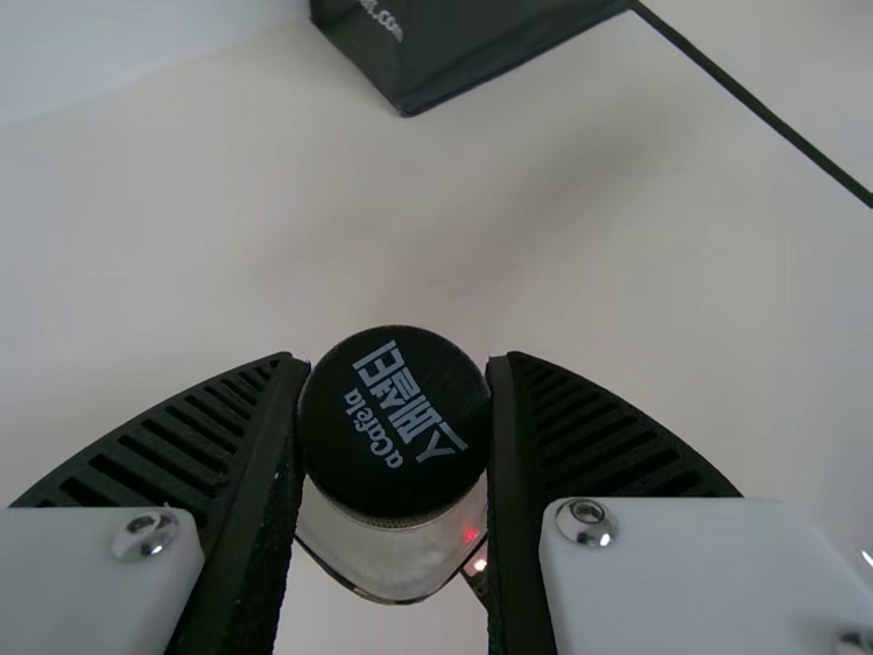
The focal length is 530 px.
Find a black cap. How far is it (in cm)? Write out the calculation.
Location: (396, 408)
Opposite edges: (394, 326), (394, 523)
Size in the image = 523 - 326 = 197 px
Real size ~ 4.0 cm
Depth = focal length * real size / size in the image = 530 * 4.0 / 197 = 10.8 cm
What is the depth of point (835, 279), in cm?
40.5
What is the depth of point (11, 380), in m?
0.292
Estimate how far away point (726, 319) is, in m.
0.375
